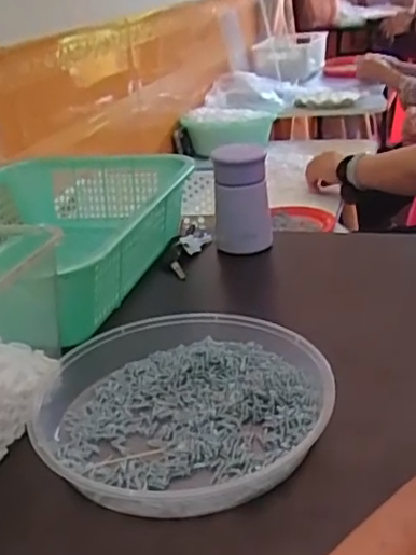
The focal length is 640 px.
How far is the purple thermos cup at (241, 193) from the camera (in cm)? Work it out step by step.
Endpoints: (239, 144), (244, 255)
Real span ≈ 13.7 cm
Apparent span = √((244 - 239)² + (255 - 144)²) = 111 px
Distance = focal length · real span / apparent span = 640 · 13.7 / 111 = 79.0 cm
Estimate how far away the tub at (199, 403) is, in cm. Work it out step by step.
Endpoints: (31, 414), (332, 414)
Real span ≈ 24.2 cm
Apparent span = 332 - 31 = 301 px
Distance = focal length · real span / apparent span = 640 · 24.2 / 301 = 51.5 cm
